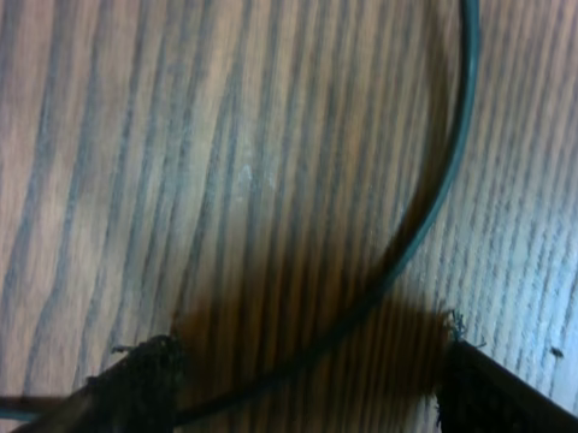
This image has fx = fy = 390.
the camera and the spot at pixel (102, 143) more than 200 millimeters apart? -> no
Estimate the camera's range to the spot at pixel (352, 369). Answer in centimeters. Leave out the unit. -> 9.7
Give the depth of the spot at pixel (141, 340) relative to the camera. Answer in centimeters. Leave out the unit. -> 10.3
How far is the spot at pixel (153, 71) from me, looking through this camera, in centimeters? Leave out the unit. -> 9.5
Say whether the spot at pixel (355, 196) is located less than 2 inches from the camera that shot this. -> no
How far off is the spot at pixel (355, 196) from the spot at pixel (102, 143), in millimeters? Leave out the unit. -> 63
